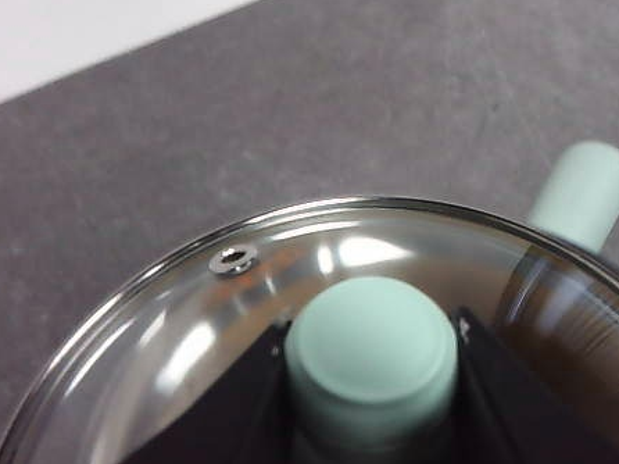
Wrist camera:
> For a two-finger grasp, how wide is the mint-green knob near column 369, row 348, in meters?
0.028
> How far is the lid near column 175, row 327 from where the picture was taken, in meters?
0.164
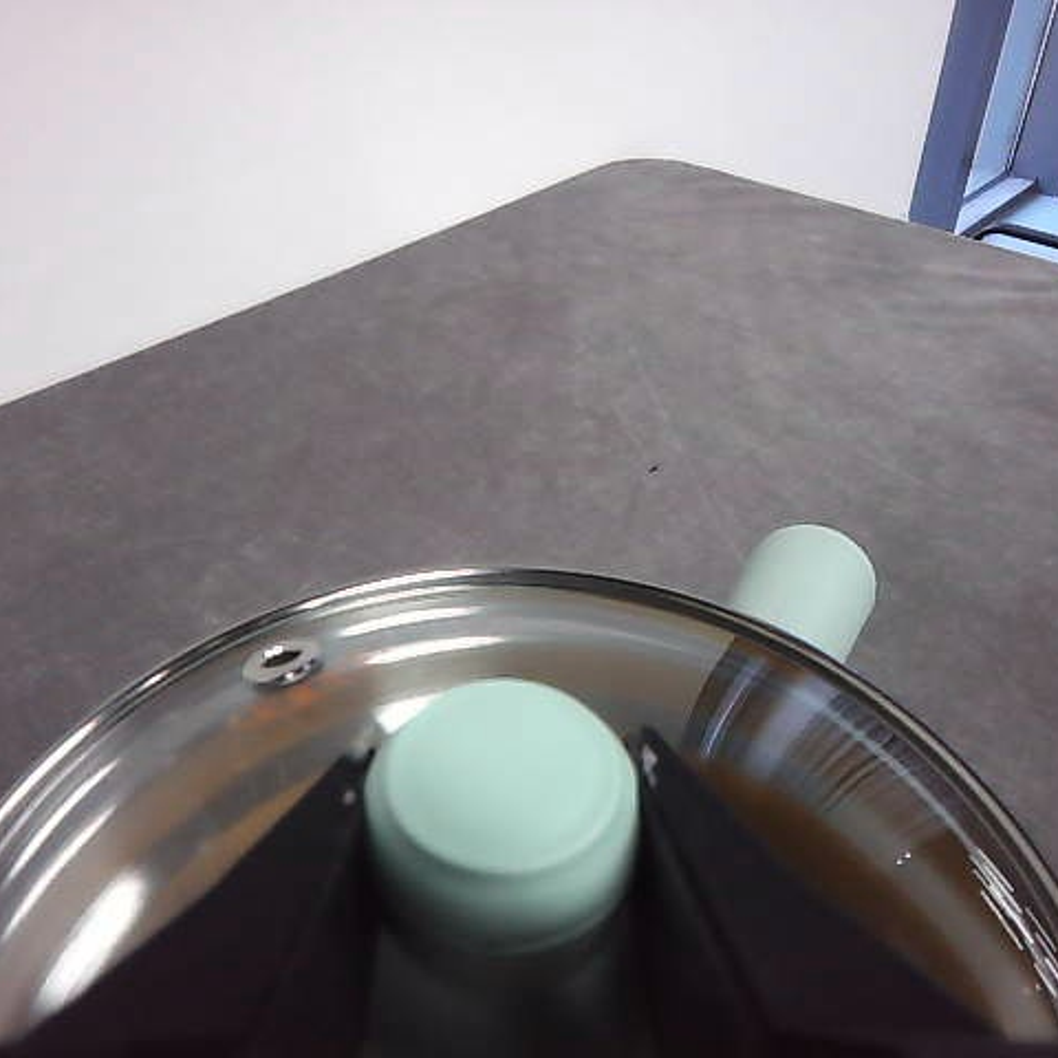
> How far is the mint-green knob near column 499, row 799 from where the picture was taken, in meters?
0.108
